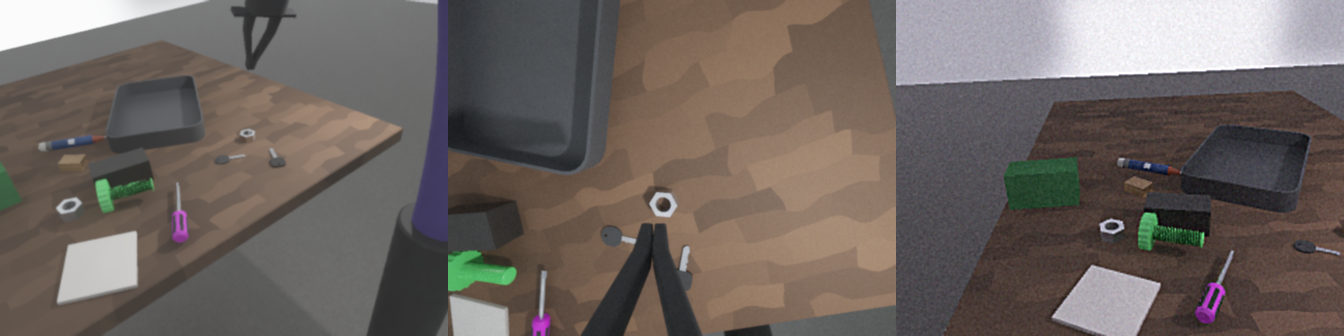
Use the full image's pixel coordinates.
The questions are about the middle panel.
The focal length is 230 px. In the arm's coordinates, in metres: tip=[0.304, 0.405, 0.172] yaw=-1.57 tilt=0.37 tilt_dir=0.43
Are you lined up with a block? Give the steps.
Block: at (483, 226)
Where the gripper would land: (682, 179)
Offset right in the image ≈ -0.215 m
Offset up in the image ≈ -0.053 m
Image right, in the arm's axes = (cos(yaw), sin(yaw)) = (cos(-1.57), sin(-1.57)) = (0.001, -1.000)
Image up, in the arm's axes = (-sin(yaw), cos(yaw)) = (1.000, 0.001)
Move = offset right × image right + offset up × image up = -0.215 × (0.001, -1.000) + (-0.053) × (1.000, 0.001) = (-0.053, 0.215) m
Target = tip + move = (0.304, 0.405) + (-0.053, 0.215) = (0.251, 0.620) m
Distance to move = √((-0.053)² + 0.215²) = 0.221 m
Lined up (within 0.02 m)? 0.221 ≥ 0.02, so no
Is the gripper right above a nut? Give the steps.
Nut: at (659, 208)
Where the gripper would land: (682, 179)
Offset right in the image ≈ -0.024 m
Offset up in the image ≈ -0.031 m
Image right, in the arm's axes = (cos(yaw), sin(yaw)) = (cos(-1.57), sin(-1.57)) = (0.001, -1.000)
Image up, in the arm's axes = (-sin(yaw), cos(yaw)) = (1.000, 0.001)
Move = offset right × image right + offset up × image up = -0.024 × (0.001, -1.000) + (-0.031) × (1.000, 0.001) = (-0.031, 0.024) m
Target = tip + move = (0.304, 0.405) + (-0.031, 0.024) = (0.273, 0.429) m
Distance to move = √((-0.031)² + 0.024²) = 0.039 m
Lined up (within 0.02 m)? 0.039 ≥ 0.02, so no
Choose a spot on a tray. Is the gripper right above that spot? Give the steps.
Tray: at (531, 80)
Where the gripper would land: (682, 179)
Offset right in the image ≈ -0.167 m
Offset up in the image ≈ 0.105 m
Image right, in the arm's axes = (cos(yaw), sin(yaw)) = (cos(-1.57), sin(-1.57)) = (0.001, -1.000)
Image up, in the arm's axes = (-sin(yaw), cos(yaw)) = (1.000, 0.001)
Move = offset right × image right + offset up × image up = -0.167 × (0.001, -1.000) + 0.105 × (1.000, 0.001) = (0.105, 0.167) m
Target = tip + move = (0.304, 0.405) + (0.105, 0.167) = (0.409, 0.572) m
Distance to move = √(0.105² + 0.167²) = 0.197 m
Lined up (within 0.02 m)? 0.197 ≥ 0.02, so no
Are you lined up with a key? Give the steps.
Key: at (614, 236)
Where the gripper would land: (682, 179)
Offset right in the image ≈ -0.079 m
Offset up in the image ≈ -0.072 m
Image right, in the arm's axes = (cos(yaw), sin(yaw)) = (cos(-1.57), sin(-1.57)) = (0.001, -1.000)
Image up, in the arm's axes = (-sin(yaw), cos(yaw)) = (1.000, 0.001)
Move = offset right × image right + offset up × image up = -0.079 × (0.001, -1.000) + (-0.072) × (1.000, 0.001) = (-0.072, 0.079) m
Target = tip + move = (0.304, 0.405) + (-0.072, 0.079) = (0.232, 0.484) m
Distance to move = √((-0.072)² + 0.079²) = 0.107 m
Lined up (within 0.02 m)? 0.107 ≥ 0.02, so no
